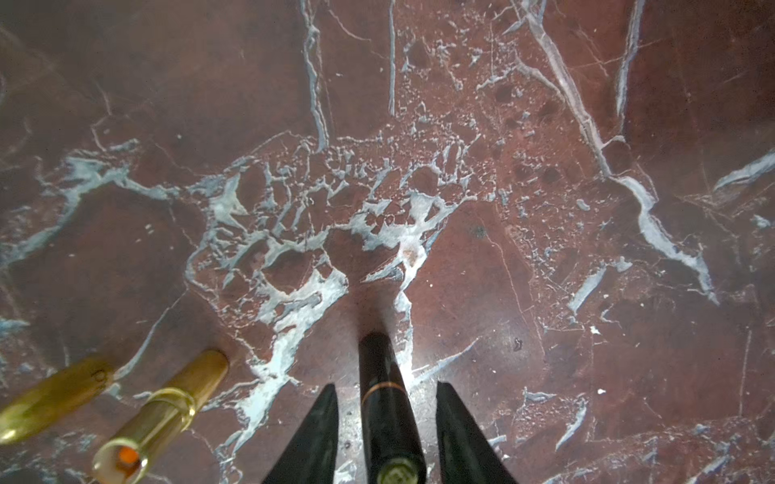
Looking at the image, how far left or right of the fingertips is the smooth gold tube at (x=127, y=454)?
left: 91 millimeters
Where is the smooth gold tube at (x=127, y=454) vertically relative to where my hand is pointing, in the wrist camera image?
down: 17 millimeters
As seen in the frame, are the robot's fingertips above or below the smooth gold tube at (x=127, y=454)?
above
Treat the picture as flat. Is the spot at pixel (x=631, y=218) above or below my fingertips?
above
